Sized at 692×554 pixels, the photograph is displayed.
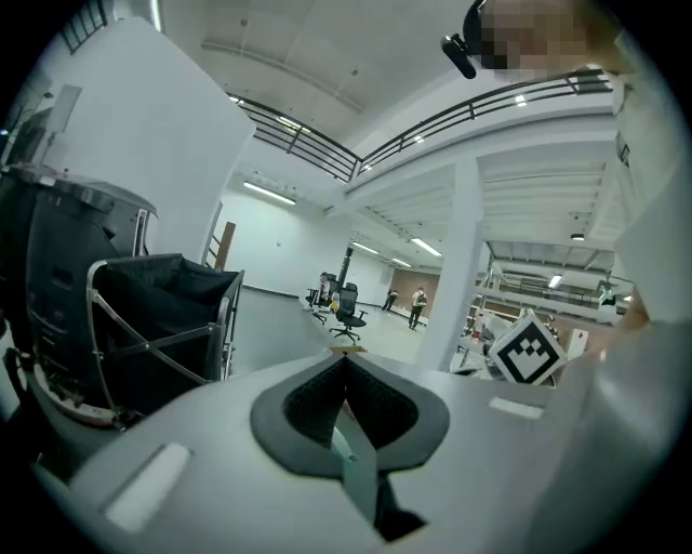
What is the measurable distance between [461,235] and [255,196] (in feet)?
13.386

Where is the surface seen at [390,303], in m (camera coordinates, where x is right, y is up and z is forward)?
(1.449, -0.931, 5.045)

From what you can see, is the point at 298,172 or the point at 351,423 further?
the point at 298,172

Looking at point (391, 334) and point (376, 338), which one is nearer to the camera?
point (376, 338)

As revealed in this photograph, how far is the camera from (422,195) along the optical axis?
8.065 ft

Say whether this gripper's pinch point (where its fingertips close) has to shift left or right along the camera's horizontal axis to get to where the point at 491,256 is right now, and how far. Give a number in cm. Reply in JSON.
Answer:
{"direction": "right", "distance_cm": 151.6}

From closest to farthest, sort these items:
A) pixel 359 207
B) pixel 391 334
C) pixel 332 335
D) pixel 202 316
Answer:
pixel 202 316 → pixel 332 335 → pixel 359 207 → pixel 391 334

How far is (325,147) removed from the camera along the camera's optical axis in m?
2.904

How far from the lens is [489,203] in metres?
1.842

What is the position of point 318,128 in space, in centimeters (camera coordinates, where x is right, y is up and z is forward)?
(-77.8, 424.6, 377.8)

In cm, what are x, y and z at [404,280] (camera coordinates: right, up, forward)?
(198.6, -21.7, 525.5)

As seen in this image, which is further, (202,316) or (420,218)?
(420,218)

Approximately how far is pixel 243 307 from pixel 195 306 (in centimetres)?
237.1

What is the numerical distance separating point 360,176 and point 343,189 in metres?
0.598

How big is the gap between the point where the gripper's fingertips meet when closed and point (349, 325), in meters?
3.051

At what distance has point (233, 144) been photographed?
957mm

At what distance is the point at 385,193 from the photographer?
7.796ft

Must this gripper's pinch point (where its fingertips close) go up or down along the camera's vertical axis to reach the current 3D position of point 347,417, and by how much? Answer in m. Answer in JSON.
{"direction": "down", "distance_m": 0.944}

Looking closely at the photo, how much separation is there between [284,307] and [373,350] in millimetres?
1916

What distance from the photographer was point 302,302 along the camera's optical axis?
13.275ft

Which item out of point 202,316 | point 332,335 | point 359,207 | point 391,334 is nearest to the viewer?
point 202,316

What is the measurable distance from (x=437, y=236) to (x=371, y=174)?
2.502m

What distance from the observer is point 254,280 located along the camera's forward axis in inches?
142.47

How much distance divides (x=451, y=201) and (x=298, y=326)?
3.224 m

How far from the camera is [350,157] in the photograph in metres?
3.328

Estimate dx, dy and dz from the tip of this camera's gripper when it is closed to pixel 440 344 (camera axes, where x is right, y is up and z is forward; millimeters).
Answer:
(719, -485, 979)

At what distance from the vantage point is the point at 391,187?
2.175 m
